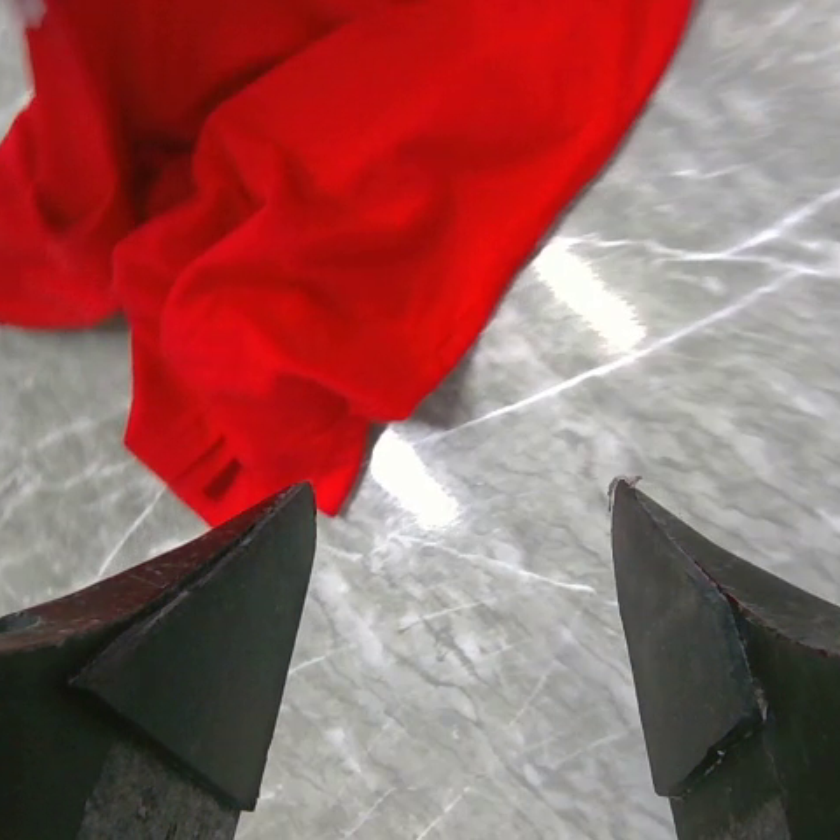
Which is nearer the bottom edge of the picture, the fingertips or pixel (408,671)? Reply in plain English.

Pixel (408,671) is nearer the bottom of the picture than the fingertips.

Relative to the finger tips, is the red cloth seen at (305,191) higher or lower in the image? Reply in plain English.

The red cloth seen at (305,191) is higher in the image.

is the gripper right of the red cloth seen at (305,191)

Yes.

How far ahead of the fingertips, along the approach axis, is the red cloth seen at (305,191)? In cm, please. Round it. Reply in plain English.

Only counting the approach direction, the red cloth seen at (305,191) is forward of the fingertip plane by 17 cm.

